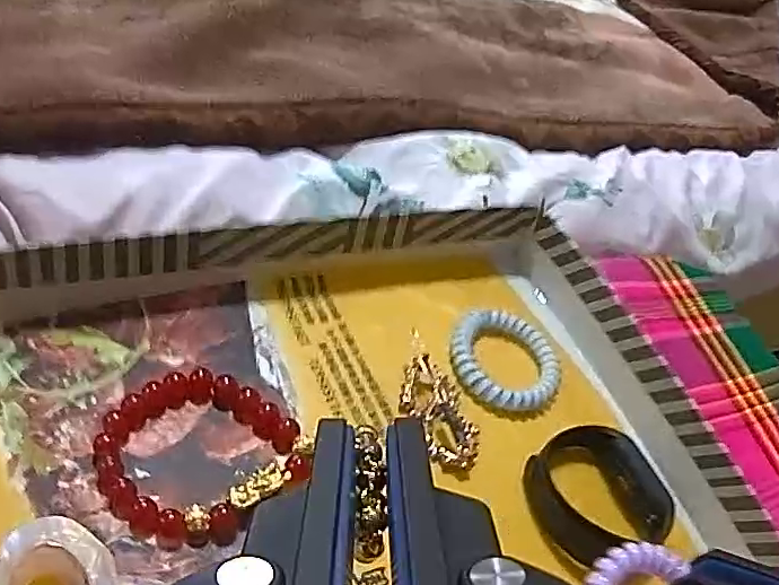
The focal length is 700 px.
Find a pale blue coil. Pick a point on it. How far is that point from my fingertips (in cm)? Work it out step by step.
Where the fingertips would meet: at (373, 438), depth ≈ 13.1 cm
Pale blue coil: at (486, 321), depth ≈ 31.9 cm
Forward = object depth − fingertip depth = 31.9 − 13.1 = 18.8 cm
Right of the fingertips ≈ 5.2 cm
Down from the fingertips ≈ -0.5 cm
Distance = √(forward² + right² + down²) = √(18.8² + 5.2² + (-0.5)²) = 19.5 cm
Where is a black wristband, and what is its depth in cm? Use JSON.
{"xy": [618, 457], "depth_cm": 27.0}
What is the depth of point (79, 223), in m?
0.380
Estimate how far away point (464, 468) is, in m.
0.263
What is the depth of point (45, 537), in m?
0.169
